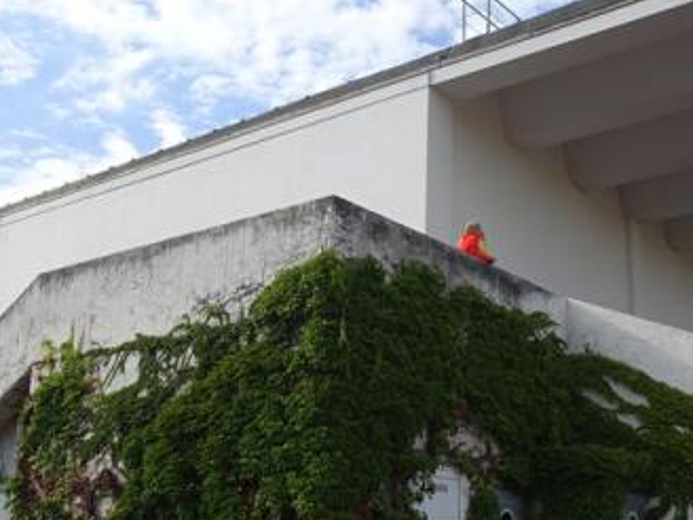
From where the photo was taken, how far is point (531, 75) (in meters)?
14.7

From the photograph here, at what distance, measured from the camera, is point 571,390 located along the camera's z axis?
507 inches

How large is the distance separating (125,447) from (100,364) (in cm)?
158

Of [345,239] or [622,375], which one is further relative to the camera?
[622,375]

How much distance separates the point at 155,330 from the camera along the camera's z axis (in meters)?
11.6

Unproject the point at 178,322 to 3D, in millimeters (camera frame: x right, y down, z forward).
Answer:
(-1964, 734, 11288)

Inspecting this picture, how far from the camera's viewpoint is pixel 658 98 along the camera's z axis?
15175mm

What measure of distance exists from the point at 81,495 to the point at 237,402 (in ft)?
9.13

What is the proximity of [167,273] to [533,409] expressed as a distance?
4855 mm

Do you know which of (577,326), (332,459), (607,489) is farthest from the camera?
(577,326)

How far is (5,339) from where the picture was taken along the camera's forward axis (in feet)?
45.1

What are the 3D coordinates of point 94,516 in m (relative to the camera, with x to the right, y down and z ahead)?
(-2.93, 2.99, 11.17)

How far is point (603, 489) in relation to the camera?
11.6 meters

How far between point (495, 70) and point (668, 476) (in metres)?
6.52

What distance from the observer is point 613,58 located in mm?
15316

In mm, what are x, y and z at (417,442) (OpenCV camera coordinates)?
(769, 1986, 10294)

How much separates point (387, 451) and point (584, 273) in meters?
9.87

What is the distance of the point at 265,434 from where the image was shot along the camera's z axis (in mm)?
9547

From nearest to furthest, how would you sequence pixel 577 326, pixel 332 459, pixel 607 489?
pixel 332 459 → pixel 607 489 → pixel 577 326

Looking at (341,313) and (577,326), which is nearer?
(341,313)

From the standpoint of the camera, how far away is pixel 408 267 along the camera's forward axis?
10.8 m

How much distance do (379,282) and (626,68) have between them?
7.28 metres

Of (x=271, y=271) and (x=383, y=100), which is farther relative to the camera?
(x=383, y=100)
